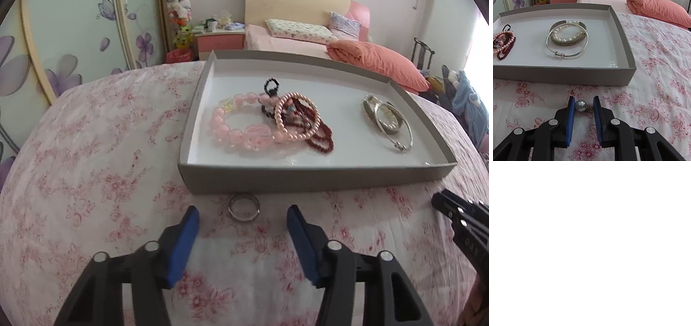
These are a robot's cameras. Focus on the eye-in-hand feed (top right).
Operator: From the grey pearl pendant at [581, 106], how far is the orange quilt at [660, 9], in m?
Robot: 1.136 m
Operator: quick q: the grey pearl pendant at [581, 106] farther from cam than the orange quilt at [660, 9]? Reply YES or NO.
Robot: NO
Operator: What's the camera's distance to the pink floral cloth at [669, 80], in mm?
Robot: 160 mm
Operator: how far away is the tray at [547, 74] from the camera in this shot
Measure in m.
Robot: 0.124 m
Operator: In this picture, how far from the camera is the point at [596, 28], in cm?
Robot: 22.3 cm
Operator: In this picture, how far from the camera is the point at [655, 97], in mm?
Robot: 142 mm
